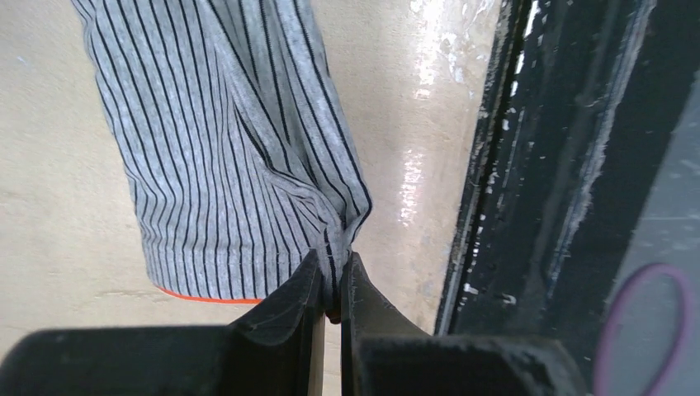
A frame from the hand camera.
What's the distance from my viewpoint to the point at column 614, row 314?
Roughly 0.259 m.
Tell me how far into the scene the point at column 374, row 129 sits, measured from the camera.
Roughly 0.205 m.
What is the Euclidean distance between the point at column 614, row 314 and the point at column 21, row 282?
Roughly 0.392 m.
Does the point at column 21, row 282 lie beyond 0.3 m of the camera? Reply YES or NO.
NO.
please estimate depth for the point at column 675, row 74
Roughly 0.206 m.
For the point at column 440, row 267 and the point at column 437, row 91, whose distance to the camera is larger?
The point at column 440, row 267.
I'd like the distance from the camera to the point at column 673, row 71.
Roughly 0.206 m.
